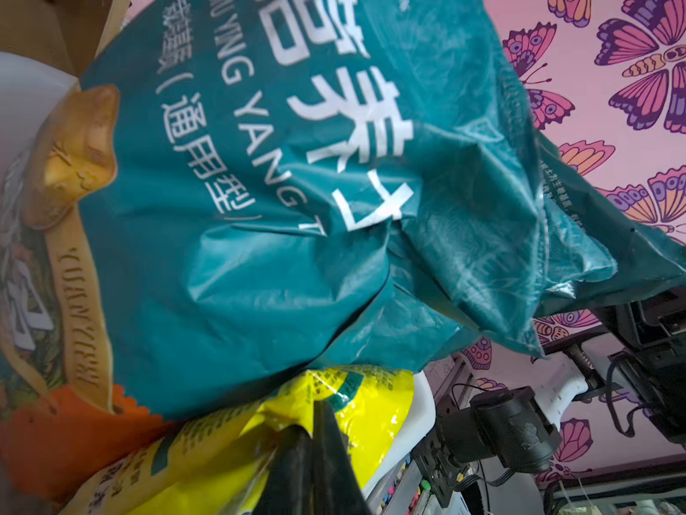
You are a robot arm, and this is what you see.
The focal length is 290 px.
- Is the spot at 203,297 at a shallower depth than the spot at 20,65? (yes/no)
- Yes
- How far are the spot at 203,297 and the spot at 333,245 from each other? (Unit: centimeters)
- 3.8 cm
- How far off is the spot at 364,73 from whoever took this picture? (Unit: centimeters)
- 7.4 cm
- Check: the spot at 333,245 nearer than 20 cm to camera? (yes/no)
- Yes
